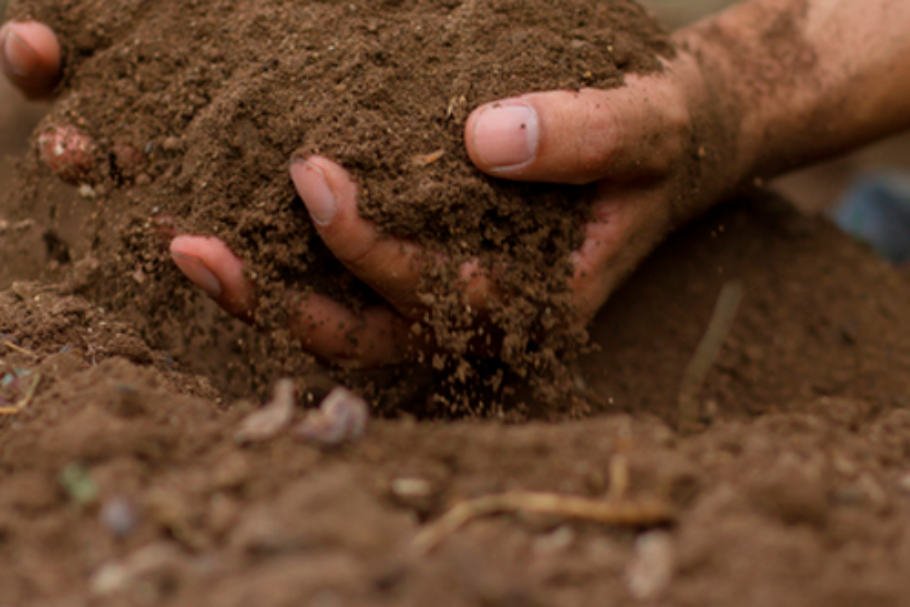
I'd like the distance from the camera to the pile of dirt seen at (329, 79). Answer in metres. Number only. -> 0.471
